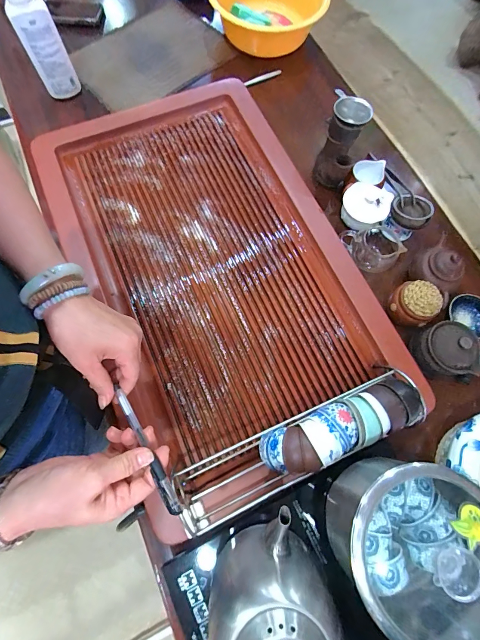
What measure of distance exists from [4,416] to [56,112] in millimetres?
773

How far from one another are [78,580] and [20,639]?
223 mm

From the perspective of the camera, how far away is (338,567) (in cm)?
41.6

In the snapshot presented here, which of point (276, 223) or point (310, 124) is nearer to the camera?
point (276, 223)

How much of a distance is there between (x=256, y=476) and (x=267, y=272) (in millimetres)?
333

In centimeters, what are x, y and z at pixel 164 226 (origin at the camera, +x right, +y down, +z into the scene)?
(-14.4, -17.6, 58.7)

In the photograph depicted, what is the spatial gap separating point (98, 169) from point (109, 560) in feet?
3.927

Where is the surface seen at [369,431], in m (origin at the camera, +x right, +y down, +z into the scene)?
(0.169, 0.146, 0.405)

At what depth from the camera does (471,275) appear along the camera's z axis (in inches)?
24.75

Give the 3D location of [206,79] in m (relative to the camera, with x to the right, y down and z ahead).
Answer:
(-0.080, -0.572, 0.740)

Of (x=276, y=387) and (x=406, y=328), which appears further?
(x=406, y=328)

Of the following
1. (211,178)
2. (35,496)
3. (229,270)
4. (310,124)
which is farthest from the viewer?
(310,124)

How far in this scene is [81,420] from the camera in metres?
0.526

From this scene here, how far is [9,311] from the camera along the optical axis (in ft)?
0.921

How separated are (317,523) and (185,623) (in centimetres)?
21.4

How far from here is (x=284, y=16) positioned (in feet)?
2.703

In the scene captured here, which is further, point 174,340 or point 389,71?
point 389,71

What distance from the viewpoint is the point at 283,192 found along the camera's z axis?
2.020ft

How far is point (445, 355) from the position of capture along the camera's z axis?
0.488m

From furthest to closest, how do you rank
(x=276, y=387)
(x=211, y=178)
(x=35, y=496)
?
(x=211, y=178) > (x=276, y=387) > (x=35, y=496)

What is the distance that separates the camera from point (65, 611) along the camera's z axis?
102.1cm

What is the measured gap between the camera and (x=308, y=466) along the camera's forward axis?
15.85 inches

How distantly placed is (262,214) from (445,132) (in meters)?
1.109
